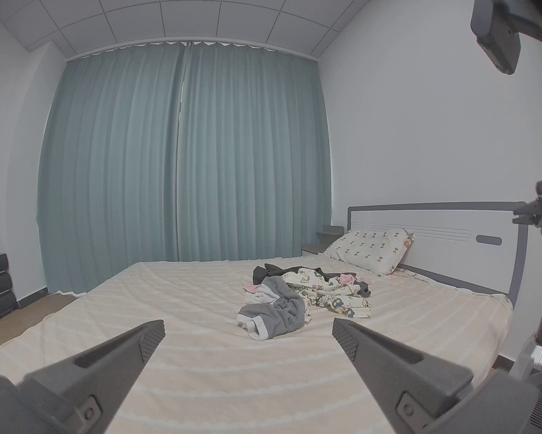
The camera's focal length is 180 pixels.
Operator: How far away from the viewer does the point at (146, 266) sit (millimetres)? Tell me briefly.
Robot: 1099 mm.
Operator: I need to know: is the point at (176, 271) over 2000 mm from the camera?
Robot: No
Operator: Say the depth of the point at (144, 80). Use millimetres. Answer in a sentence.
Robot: I'd say 1345 mm.
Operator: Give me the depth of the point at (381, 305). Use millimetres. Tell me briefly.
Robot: Estimated at 626 mm.
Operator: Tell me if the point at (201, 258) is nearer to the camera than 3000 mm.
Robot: Yes
